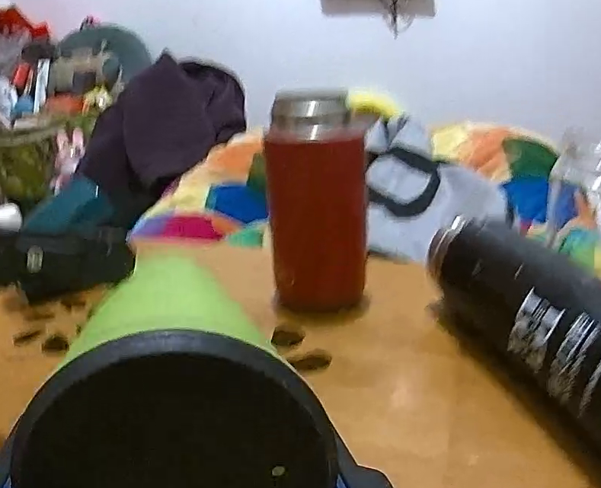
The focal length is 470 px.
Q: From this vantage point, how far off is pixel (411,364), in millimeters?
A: roughly 241 mm
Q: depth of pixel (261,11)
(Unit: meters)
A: roughly 1.710 m
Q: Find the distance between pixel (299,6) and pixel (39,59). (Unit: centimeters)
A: roughly 117.1 cm
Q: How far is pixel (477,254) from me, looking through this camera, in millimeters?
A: roughly 246 mm
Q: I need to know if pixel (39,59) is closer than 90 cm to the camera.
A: no
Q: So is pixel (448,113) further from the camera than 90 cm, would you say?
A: yes
